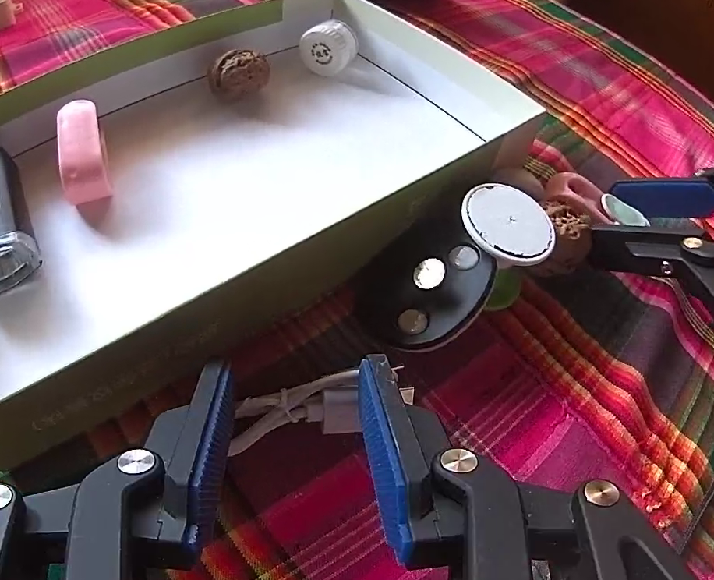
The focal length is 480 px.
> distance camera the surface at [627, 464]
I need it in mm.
138
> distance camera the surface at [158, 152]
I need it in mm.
188
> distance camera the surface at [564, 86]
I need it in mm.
271
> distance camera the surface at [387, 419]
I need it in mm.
96
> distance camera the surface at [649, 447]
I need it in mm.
143
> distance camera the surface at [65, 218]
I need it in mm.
162
